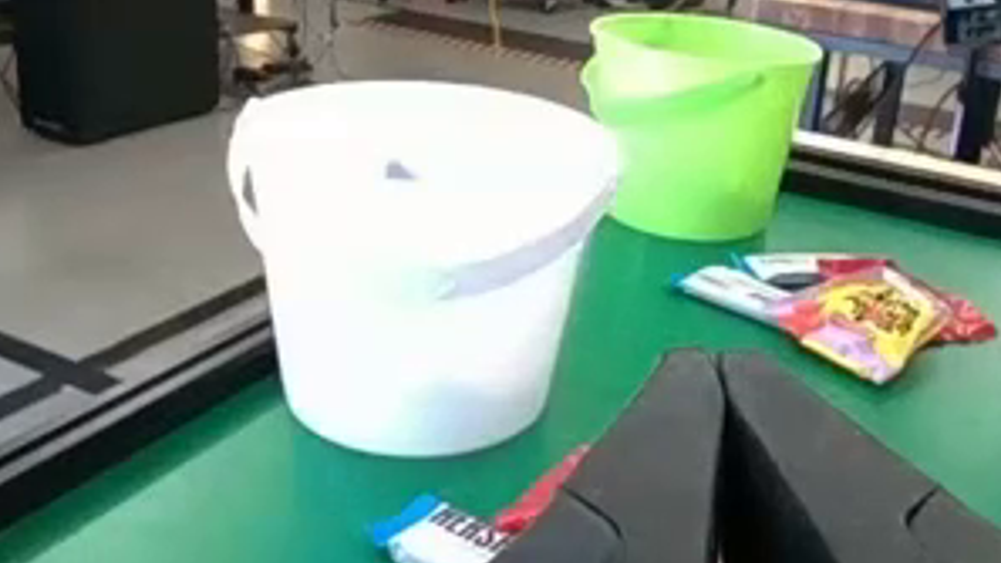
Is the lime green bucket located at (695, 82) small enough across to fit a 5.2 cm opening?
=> nope
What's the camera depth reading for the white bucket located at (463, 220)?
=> 37.7 cm
